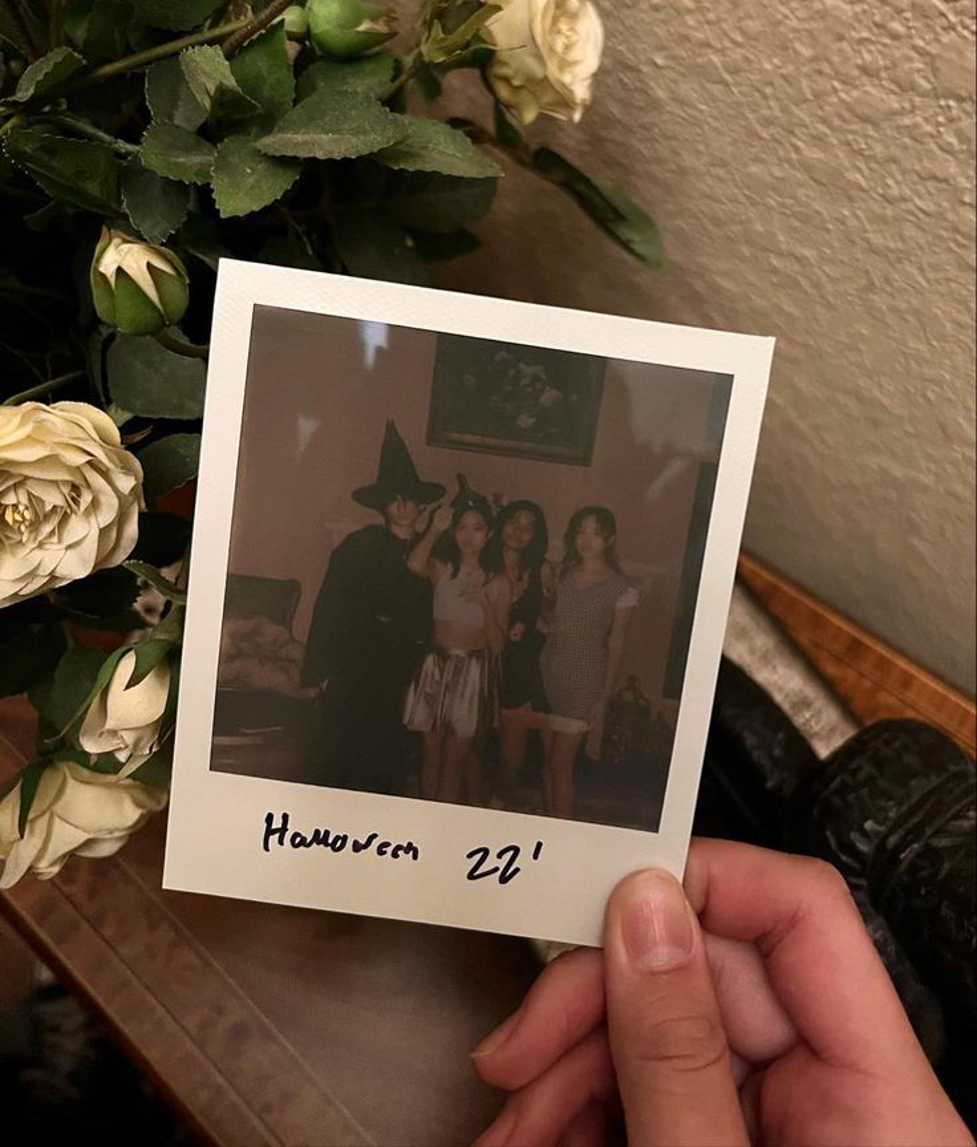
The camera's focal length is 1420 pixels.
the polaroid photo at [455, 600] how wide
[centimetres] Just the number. 9
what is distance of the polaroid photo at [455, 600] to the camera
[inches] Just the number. 10
